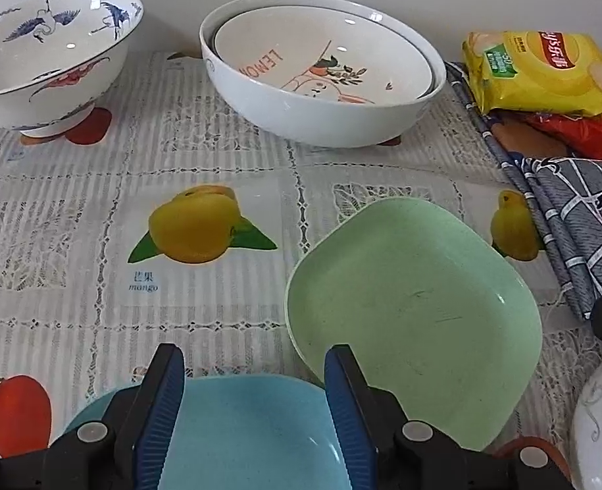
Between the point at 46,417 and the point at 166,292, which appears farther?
the point at 166,292

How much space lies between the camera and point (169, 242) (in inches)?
9.27

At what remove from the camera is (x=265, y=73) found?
338 mm

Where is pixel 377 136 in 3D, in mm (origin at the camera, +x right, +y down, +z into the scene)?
(55, -77, 277)

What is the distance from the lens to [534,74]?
0.326 meters

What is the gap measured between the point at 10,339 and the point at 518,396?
0.948 ft

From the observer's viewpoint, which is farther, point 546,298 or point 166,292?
point 546,298

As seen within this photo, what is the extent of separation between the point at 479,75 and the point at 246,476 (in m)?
0.389

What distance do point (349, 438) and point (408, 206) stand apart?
19.1 cm

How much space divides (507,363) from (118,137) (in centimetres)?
32.1

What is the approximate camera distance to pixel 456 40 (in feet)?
1.393

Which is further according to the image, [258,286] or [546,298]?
[546,298]

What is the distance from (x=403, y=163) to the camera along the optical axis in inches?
12.50

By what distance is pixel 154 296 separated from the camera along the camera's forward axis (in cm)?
21.9

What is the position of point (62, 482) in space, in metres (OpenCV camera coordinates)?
(-0.042, 0.043, 0.054)

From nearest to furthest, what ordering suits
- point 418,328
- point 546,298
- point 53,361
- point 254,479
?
point 254,479 < point 53,361 < point 418,328 < point 546,298

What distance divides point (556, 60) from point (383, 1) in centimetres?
19.6

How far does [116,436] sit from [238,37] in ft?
1.095

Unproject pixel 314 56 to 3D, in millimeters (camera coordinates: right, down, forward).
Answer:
(16, -180, 361)

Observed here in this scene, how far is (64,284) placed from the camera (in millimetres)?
211

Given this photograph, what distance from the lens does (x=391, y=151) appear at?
32.5 centimetres

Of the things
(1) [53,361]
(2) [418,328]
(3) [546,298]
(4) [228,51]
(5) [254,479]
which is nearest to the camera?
(5) [254,479]

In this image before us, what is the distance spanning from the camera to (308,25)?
1.152 ft
